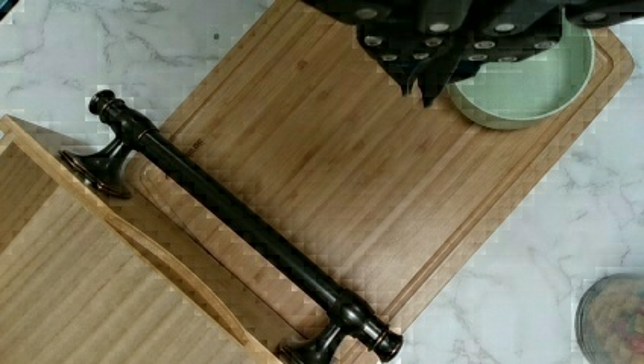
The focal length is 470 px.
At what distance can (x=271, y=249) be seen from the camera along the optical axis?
356mm

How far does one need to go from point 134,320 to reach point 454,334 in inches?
11.24

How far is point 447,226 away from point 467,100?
4.44 inches

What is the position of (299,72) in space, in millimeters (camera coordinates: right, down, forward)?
(-28, -101, 449)

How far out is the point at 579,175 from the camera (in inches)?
16.81

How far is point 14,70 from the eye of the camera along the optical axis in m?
0.493

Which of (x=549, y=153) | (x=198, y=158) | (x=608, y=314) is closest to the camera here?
(x=608, y=314)

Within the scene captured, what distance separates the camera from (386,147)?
1.413ft

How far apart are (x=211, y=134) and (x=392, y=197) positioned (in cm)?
18.2

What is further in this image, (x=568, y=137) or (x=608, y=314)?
(x=568, y=137)

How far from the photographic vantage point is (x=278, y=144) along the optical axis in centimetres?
44.1

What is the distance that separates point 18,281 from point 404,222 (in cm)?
35.8

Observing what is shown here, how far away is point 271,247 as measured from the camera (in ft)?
1.167

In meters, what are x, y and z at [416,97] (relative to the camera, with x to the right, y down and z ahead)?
(0.081, -0.074, 0.434)

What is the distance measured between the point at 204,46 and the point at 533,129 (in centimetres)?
32.9

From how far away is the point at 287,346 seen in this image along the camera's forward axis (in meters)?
0.349

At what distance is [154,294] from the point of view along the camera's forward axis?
419 millimetres

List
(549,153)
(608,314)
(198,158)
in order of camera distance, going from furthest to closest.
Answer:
(198,158)
(549,153)
(608,314)

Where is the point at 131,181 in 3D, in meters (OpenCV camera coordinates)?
(-0.188, 0.004, 0.447)

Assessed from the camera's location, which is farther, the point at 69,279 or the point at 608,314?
the point at 69,279

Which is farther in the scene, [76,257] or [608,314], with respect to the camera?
[76,257]

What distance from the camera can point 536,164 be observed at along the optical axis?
0.414m

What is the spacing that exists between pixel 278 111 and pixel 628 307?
32.7 cm
